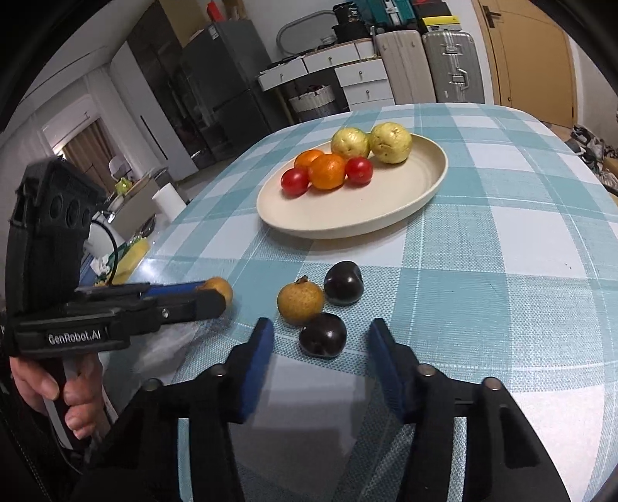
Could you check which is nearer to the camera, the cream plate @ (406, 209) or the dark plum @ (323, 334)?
the dark plum

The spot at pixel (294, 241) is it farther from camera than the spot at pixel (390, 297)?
yes

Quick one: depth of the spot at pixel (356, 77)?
1.35 metres

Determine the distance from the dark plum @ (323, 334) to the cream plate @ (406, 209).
0.10 metres

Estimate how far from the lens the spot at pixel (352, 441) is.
0.10 metres

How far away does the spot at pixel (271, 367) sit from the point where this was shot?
0.14 metres

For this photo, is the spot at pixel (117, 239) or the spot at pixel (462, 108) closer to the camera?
the spot at pixel (462, 108)

